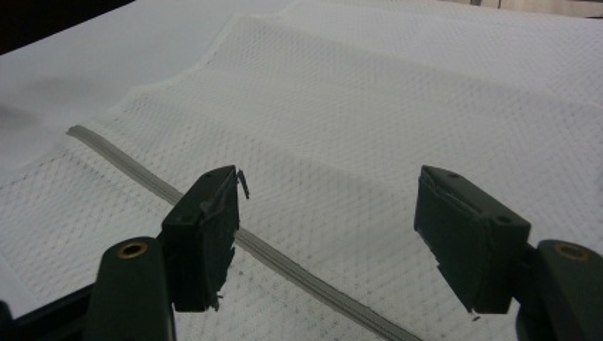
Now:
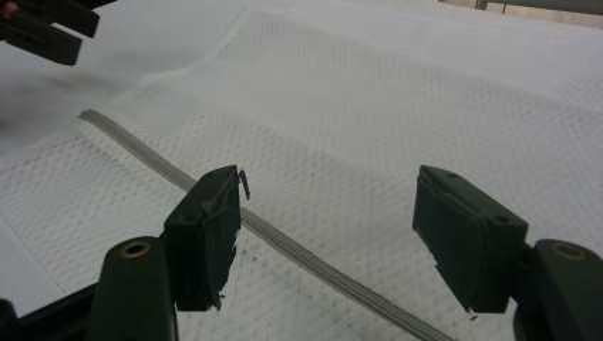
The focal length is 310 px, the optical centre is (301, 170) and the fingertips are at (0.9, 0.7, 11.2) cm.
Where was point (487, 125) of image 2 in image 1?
[478, 124]
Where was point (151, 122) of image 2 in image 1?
[138, 136]
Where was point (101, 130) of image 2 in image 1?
[88, 145]
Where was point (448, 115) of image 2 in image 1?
[439, 116]
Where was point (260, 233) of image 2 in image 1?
[247, 246]
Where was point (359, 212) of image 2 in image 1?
[347, 221]
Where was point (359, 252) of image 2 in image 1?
[347, 262]
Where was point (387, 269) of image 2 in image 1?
[375, 279]
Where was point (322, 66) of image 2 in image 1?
[310, 70]
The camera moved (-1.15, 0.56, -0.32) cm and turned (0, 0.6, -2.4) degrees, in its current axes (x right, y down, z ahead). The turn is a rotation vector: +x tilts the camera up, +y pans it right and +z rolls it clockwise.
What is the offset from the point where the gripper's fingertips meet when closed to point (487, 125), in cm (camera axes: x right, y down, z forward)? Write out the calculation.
In image 1: (478, 124)
Lens distortion: small
Without the rotation = (478, 124) rotated by (0, -0.6, 2.4) degrees = (475, 132)
Disparity in x = 475 − 487 = -12 px
Pixels from centre = 475 − 301 = 174 px
Depth = (focal length × move right − pixels from centre × move ahead) / disparity = (310 × (-1.15) − 174 × (-0.32)) / (-12) = (-356.5 − (-55.68)) / (-12) = -300.82 / (-12) = 25.1 cm
Right of the camera = (x − centre x) × depth / focal length = (487 − 301) × 25.1 / 310 = 15.1 cm
Down from the camera = (y − centre y) × depth / focal length = (125 − 170) × 25.1 / 310 = -3.6 cm
Offset = (right, down, depth) − fingertips = (15.1, -3.6, 25.1) − (0.9, 0.7, 11.2) = (14.2, -4.3, 13.9) cm
Is that point where the fingertips would close? no
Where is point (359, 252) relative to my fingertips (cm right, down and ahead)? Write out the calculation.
In image 1: (347, 262)
Lens distortion: small
Without the rotation = (347, 262) rotated by (0, -0.6, 2.4) degrees = (340, 264)
Disparity in x = 340 − 359 = -19 px
Pixels from centre = 340 − 301 = 39 px
Depth = (focal length × move right − pixels from centre × move ahead) / disparity = (310 × (-1.15) − 39 × (-0.32)) / (-19) = (-356.5 − (-12.48)) / (-19) = -344.02 / (-19) = 18.1 cm
Right of the camera = (x − centre x) × depth / focal length = (359 − 301) × 18.1 / 310 = 3.4 cm
Down from the camera = (y − centre y) × depth / focal length = (252 − 170) × 18.1 / 310 = 4.8 cm
Offset = (right, down, depth) − fingertips = (3.4, 4.8, 18.1) − (0.9, 0.7, 11.2) = (2.5, 4.1, 6.9) cm
Is that point where the fingertips would close? no
